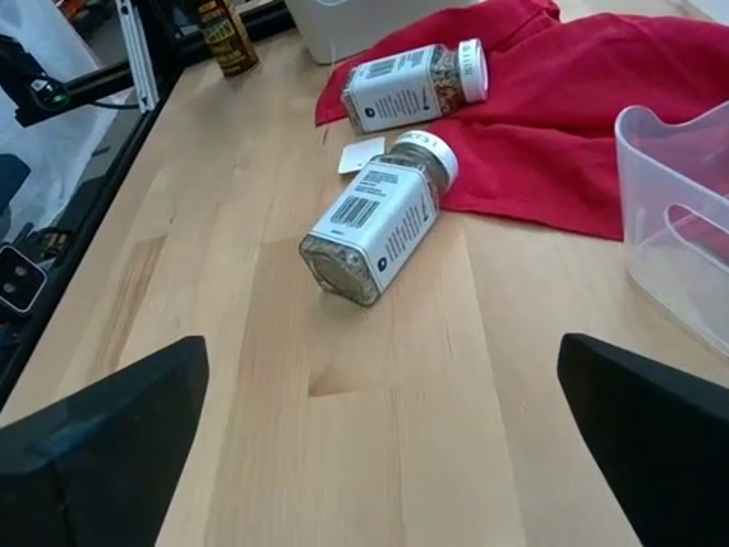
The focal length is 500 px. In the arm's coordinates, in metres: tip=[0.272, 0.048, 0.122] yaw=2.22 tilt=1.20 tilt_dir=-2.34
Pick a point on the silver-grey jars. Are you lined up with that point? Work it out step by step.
Silver-grey jars: at (381, 221)
Where the gripper would land if lowered vertically: (477, 544)
Gap right in the image ≈ -0.014 m
Gap up in the image ≈ 0.149 m
Image right, in the arm's axes = (cos(yaw), sin(yaw)) = (cos(2.22), sin(2.22)) = (-0.605, 0.797)
Image up, in the arm's axes = (-sin(yaw), cos(yaw)) = (-0.797, -0.605)
Move = gap right * image right + gap up * image up = -0.014 * (-0.605, 0.797) + 0.149 * (-0.797, -0.605) = (-0.110, -0.101) m
New position = tip + move = (0.272, 0.048) + (-0.110, -0.101) = (0.162, -0.053) m
Distance to move = sqrt((-0.110)^2 + (-0.101)^2) = 0.149 m
Lined up (within 0.02 m)? 0.149 >= 0.02, so no
